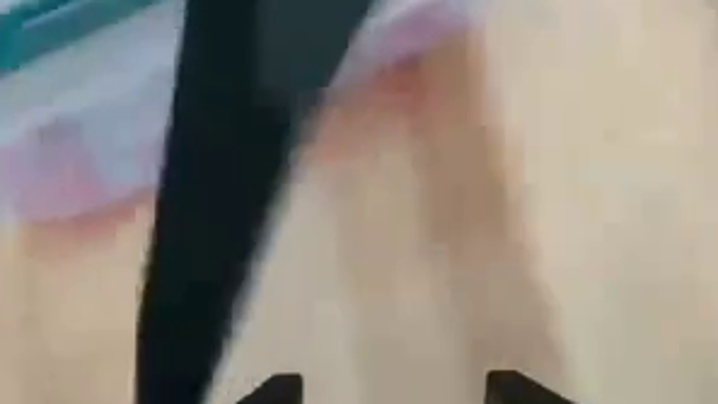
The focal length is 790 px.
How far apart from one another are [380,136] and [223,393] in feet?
0.257

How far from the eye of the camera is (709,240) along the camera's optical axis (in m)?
0.189

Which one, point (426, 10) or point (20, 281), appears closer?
point (20, 281)

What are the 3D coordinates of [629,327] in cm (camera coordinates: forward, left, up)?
(17.8, -6.1, -2.9)

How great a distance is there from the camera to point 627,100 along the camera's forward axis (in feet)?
0.697

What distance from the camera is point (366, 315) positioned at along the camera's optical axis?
7.13 inches

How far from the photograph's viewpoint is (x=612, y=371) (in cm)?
17.2

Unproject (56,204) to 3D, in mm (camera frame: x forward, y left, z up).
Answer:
(196, 77, -1)

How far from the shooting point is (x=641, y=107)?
211 mm

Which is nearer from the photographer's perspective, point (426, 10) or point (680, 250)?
point (680, 250)

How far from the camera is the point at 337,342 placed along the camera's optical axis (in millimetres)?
178

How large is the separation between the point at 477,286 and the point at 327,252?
37mm

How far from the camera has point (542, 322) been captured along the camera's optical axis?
0.179 m

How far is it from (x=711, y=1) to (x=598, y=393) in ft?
0.407

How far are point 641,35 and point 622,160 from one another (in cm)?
4.4

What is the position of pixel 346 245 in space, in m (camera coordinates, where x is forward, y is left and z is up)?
(0.191, 0.003, -0.011)

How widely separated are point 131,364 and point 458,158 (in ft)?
0.313

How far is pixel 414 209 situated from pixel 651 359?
0.213 ft

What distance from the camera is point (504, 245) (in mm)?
190

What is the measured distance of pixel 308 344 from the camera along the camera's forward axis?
7.01 inches
